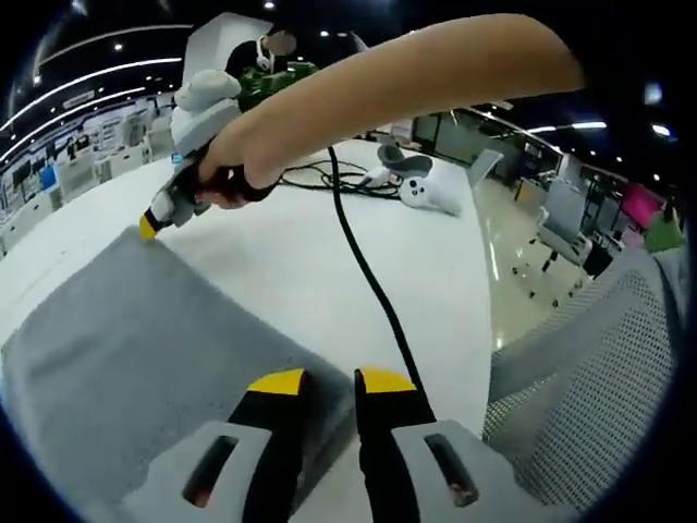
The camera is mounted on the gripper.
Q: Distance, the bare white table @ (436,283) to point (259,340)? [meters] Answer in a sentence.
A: Taking depth into account, the bare white table @ (436,283) and point (259,340) are 0.190 m apart.
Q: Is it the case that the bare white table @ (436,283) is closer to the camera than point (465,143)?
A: yes
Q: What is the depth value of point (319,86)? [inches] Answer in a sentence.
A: Measured from the camera, point (319,86) is 4.3 in away.
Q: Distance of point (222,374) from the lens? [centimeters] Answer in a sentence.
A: The range from the camera to point (222,374) is 13.1 cm.
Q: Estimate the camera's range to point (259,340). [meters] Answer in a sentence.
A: In this image, the depth of point (259,340) is roughly 0.159 m.
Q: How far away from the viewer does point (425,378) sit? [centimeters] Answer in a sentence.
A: Point (425,378) lies at roughly 14.8 cm from the camera.
